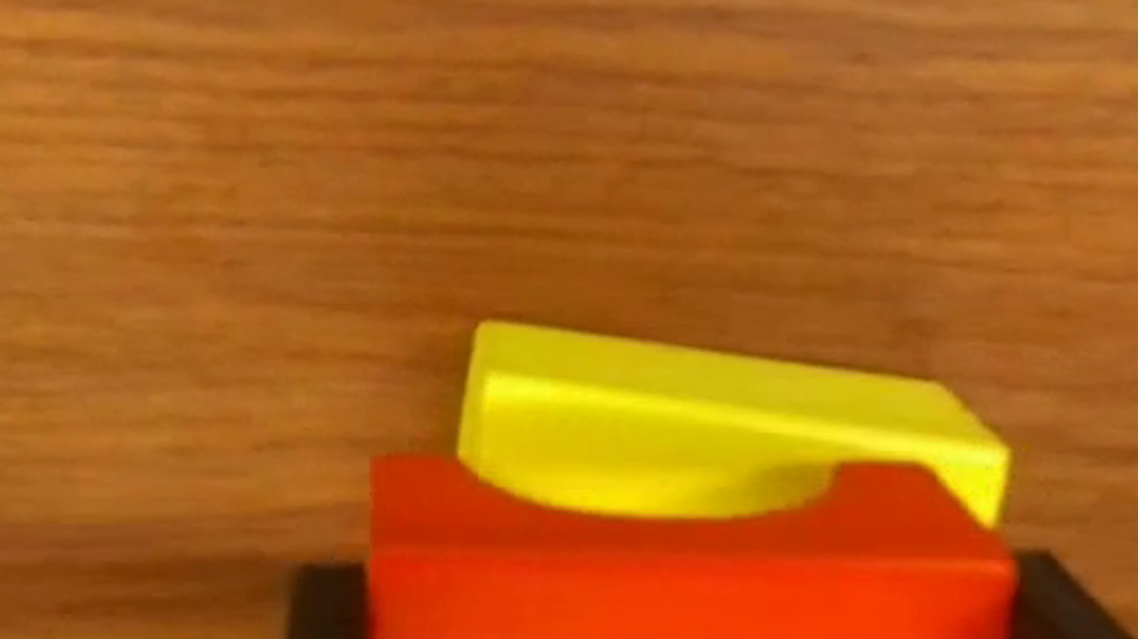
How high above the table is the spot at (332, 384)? Approximately 0.000 m.
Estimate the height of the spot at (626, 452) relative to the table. Approximately 0.029 m.
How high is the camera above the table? Approximately 0.217 m.
